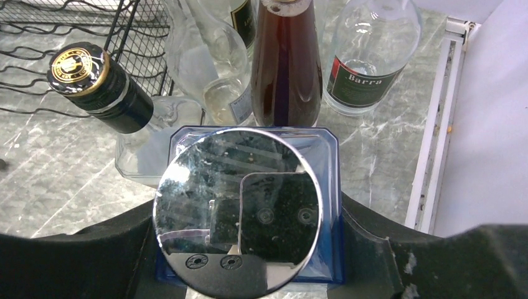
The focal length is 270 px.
**In gripper-forward terms, how far away is the wine bottle @ 378,28 from the tips?**
approximately 19.1 cm

**Gripper pointing at the wine bottle @ 378,28 with under 5 cm of offset from its axis?**
no

